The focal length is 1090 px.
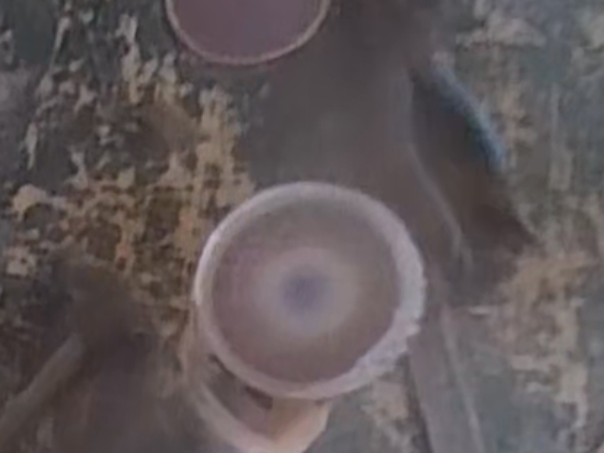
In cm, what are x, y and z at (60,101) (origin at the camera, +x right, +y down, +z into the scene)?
(-13.9, -7.2, 62.6)

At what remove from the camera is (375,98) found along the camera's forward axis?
0.61 m

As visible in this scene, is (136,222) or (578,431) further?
(136,222)

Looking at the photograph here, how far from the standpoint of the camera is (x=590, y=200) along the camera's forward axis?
588mm

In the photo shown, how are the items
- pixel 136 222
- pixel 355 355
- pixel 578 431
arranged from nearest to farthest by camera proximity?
pixel 355 355, pixel 578 431, pixel 136 222

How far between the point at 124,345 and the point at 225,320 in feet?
0.33

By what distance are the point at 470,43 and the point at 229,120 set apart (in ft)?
0.47

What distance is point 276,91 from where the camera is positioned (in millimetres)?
623

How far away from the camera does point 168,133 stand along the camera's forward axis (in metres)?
0.61

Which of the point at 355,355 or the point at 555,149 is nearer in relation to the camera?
the point at 355,355

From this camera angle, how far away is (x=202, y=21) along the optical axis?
2.110 ft

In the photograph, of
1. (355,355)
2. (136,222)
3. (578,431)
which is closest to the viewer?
(355,355)

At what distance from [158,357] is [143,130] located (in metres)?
0.14

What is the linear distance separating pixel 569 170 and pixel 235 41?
0.666ft

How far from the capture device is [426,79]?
60.8 centimetres

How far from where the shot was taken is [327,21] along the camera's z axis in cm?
63.7

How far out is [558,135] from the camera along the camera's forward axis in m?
0.60

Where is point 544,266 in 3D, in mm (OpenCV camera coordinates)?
(127, 21, 573)

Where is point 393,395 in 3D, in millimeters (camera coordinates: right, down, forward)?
(46, 85, 551)

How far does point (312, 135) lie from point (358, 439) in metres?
0.17

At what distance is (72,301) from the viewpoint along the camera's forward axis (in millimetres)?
573

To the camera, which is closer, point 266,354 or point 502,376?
point 266,354

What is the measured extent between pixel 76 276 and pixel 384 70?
20.5 centimetres
